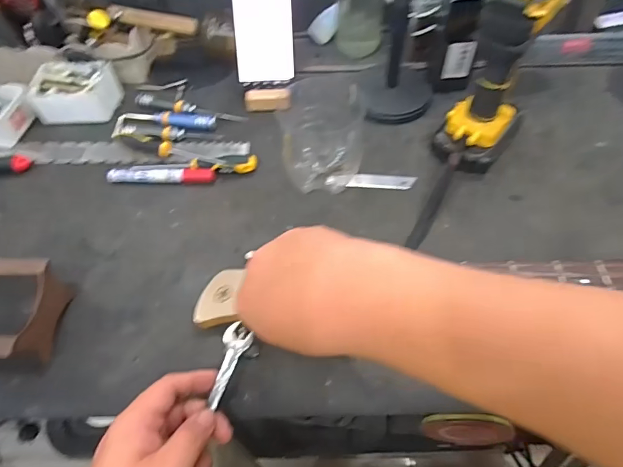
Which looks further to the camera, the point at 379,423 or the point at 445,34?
the point at 379,423

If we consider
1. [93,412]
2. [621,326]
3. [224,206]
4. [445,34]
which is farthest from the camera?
[445,34]

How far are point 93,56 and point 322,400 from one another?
1.799 feet

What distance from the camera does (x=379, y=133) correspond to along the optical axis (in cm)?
55.4

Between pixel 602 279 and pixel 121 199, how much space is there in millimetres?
512

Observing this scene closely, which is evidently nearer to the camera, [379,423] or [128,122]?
[128,122]

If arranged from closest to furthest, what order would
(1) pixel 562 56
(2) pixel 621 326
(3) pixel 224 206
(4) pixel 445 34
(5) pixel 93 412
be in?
(2) pixel 621 326, (5) pixel 93 412, (3) pixel 224 206, (4) pixel 445 34, (1) pixel 562 56

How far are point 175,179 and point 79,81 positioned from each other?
21.9 centimetres

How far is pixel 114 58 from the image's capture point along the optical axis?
576 millimetres

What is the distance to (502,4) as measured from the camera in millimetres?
361

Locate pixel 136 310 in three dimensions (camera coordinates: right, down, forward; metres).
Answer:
(-0.181, 0.079, 0.420)

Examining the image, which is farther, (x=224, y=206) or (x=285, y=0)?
(x=285, y=0)

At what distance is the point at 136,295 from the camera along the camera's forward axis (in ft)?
1.412

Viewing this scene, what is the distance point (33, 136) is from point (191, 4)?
30.3 centimetres

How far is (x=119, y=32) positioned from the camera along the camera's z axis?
1.897 feet

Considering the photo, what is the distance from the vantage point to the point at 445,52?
0.552 m

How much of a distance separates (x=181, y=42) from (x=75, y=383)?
1.751ft

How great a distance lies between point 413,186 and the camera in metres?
0.502

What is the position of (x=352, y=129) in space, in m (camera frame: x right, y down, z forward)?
(0.048, -0.127, 0.509)

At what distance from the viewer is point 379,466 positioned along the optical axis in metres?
0.978

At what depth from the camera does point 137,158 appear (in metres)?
0.538

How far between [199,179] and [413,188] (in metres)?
0.261

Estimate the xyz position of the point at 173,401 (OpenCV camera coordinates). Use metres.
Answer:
(-0.111, 0.135, 0.331)
